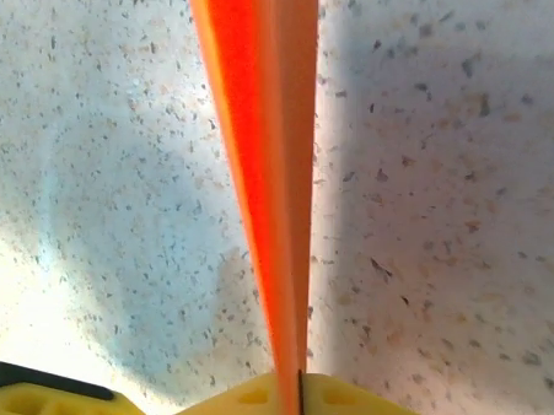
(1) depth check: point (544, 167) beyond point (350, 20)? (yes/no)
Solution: no
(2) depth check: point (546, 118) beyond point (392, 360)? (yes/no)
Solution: no
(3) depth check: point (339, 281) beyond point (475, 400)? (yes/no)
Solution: yes
